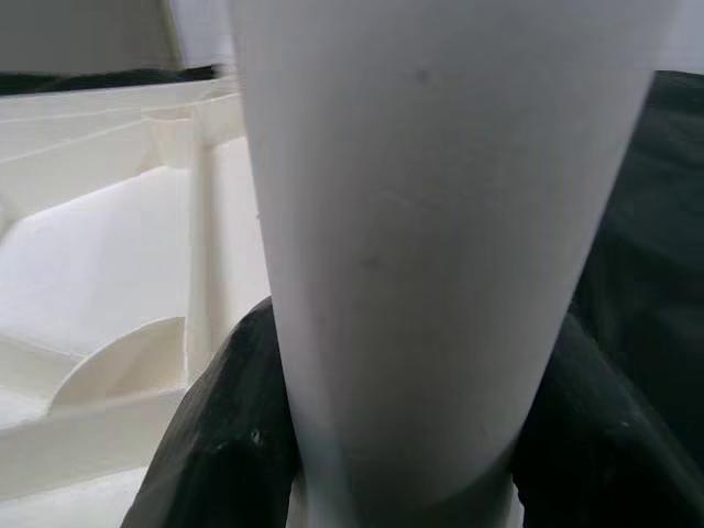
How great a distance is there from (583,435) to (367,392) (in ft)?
0.088

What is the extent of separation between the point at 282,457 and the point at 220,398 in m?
0.011

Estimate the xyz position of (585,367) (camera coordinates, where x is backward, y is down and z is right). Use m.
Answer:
(-0.058, 0.014, 0.030)

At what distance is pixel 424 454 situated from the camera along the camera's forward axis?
0.056m

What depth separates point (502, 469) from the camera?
6.2 centimetres

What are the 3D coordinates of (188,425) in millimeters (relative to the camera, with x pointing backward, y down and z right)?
(-57, 21, -21)

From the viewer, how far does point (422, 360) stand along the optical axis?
0.166ft

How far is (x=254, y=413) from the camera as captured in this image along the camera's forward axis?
56 millimetres

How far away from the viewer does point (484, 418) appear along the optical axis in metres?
0.054

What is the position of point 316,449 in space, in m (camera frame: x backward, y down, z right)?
(-0.062, 0.026, -0.005)

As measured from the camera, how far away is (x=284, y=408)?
60 mm

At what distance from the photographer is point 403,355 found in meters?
0.051

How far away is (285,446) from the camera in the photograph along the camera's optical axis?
0.197 feet

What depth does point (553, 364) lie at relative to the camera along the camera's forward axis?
0.192ft
